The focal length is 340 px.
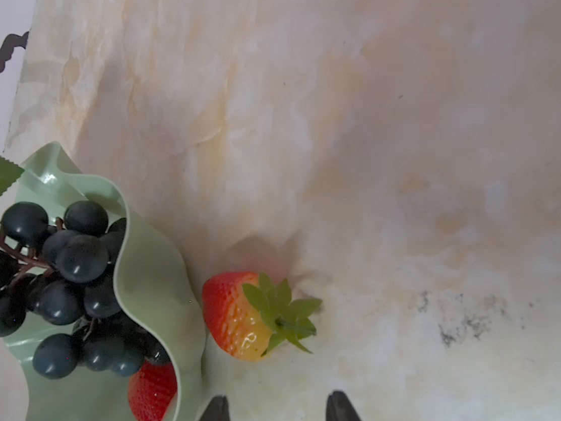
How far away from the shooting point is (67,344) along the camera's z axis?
14.8 cm

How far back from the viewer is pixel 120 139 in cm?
26.2

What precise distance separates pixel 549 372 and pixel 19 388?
0.671 m

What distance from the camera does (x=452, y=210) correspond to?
0.123m

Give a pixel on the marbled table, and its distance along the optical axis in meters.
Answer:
(487, 140), 0.115 meters

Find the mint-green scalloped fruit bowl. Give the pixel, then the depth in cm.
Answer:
[152, 286], 16.4 cm

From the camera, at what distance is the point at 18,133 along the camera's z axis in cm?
40.7

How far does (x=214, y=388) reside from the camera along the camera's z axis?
8.57 inches

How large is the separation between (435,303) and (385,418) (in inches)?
2.20

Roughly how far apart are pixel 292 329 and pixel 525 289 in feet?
0.286

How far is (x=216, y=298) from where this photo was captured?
0.165 m

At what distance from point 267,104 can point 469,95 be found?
3.53 inches

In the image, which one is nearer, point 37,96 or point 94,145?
point 94,145

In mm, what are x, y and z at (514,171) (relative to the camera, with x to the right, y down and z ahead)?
(76, -12, 111)

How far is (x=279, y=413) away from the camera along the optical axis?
18.5 cm

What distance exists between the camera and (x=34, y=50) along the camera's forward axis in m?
0.355

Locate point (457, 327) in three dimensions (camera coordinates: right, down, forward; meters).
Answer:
(0.065, 0.041, 0.125)

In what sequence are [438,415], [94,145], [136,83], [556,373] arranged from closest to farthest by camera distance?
1. [556,373]
2. [438,415]
3. [136,83]
4. [94,145]

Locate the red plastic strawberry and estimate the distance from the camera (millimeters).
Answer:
(233, 317), 155 millimeters

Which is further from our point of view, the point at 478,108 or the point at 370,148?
the point at 370,148
